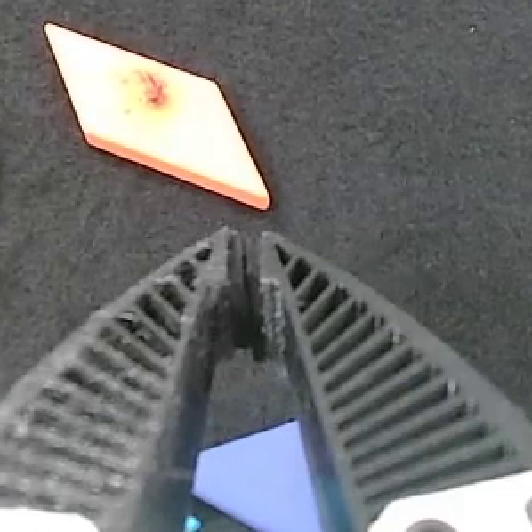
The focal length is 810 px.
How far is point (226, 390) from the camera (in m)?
0.176
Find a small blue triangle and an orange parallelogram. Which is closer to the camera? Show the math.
Small blue triangle: at (271, 483), depth ~ 16.0 cm
Orange parallelogram: at (157, 114), depth ~ 20.0 cm
Comparison: 16.0 < 20.0
Closer: small blue triangle
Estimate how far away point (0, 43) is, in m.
0.217
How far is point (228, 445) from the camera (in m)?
0.163
